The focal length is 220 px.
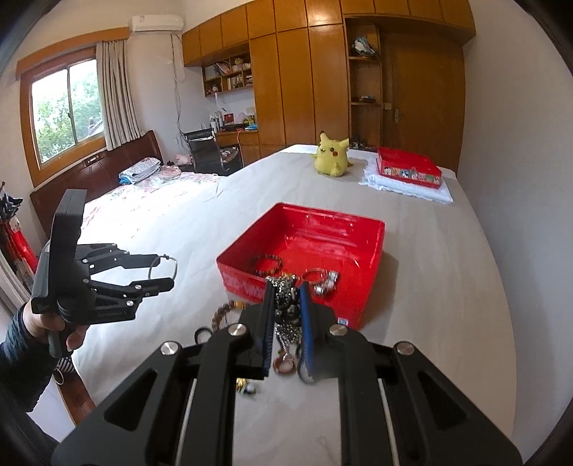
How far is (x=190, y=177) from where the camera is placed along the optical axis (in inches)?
78.06

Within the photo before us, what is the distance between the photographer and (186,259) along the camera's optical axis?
45.7 centimetres

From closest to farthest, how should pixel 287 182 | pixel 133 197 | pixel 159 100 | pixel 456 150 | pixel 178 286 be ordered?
1. pixel 178 286
2. pixel 287 182
3. pixel 133 197
4. pixel 456 150
5. pixel 159 100

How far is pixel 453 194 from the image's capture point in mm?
667

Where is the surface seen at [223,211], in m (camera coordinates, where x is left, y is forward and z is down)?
(0.188, 0.626, -0.069)

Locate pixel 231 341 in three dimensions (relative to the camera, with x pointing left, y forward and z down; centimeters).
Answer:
(1.9, 6.7, 3.6)

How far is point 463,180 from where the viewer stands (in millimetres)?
1780

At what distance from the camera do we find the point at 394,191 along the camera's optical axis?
2.227ft

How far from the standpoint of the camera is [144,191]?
1.79 meters

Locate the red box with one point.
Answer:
[372, 251]

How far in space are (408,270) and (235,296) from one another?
33.1 centimetres

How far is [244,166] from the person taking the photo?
2786 mm

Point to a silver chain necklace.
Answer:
(286, 295)

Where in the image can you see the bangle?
(174, 268)

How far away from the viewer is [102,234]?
123.3 cm

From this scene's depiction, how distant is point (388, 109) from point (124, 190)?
3040 millimetres

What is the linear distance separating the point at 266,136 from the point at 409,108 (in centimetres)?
176.9

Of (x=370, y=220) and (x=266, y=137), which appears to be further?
(x=266, y=137)

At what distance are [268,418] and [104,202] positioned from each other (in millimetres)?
2331

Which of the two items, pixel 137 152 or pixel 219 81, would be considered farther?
pixel 219 81
